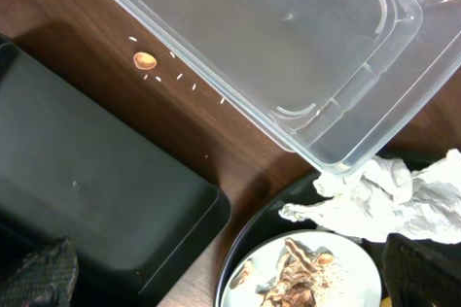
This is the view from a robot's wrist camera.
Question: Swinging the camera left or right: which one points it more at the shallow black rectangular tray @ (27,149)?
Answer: left

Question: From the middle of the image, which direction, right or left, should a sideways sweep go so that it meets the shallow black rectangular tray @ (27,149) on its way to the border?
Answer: left

